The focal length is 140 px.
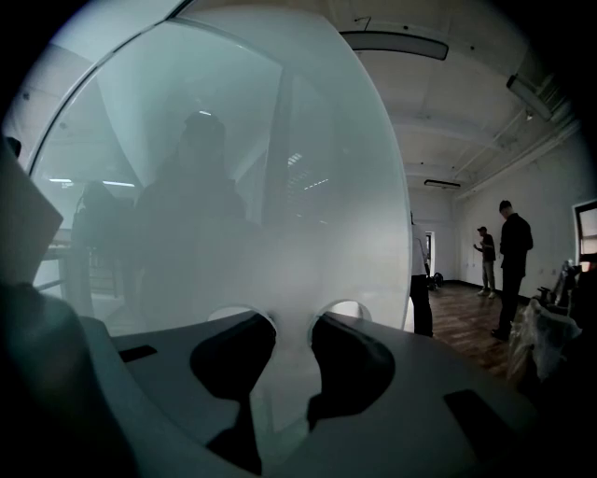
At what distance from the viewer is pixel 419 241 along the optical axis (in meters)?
1.28

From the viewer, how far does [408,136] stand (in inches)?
83.97

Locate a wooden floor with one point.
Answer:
(466, 322)

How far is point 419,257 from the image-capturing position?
126.4 cm

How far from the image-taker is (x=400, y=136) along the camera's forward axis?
7.209ft
